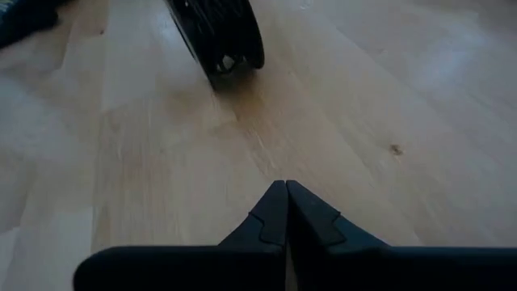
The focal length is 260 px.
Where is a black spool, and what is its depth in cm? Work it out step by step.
Location: (216, 23)
Edges: (185, 42), (256, 22)
Span in pixels = sqrt((256 - 185)^2 + (42 - 22)^2) = 74 px
Physical span: about 4.2 cm
Depth = focal length * physical span / span in pixels = 260 * 4.2 / 74 = 14.8 cm
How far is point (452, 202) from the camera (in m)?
0.098
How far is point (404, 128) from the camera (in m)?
0.121
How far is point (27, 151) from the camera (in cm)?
17.7
